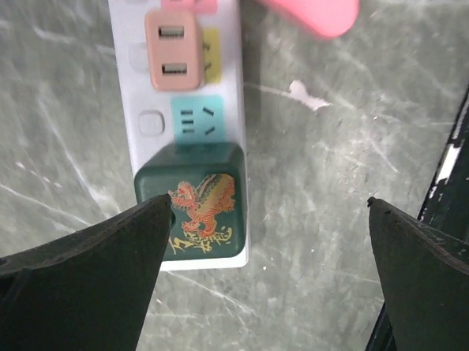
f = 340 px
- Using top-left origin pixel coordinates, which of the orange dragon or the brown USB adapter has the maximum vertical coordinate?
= the orange dragon
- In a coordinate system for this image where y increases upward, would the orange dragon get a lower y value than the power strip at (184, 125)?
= yes
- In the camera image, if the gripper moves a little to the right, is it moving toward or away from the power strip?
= away from
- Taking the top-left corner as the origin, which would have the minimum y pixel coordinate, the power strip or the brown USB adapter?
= the brown USB adapter
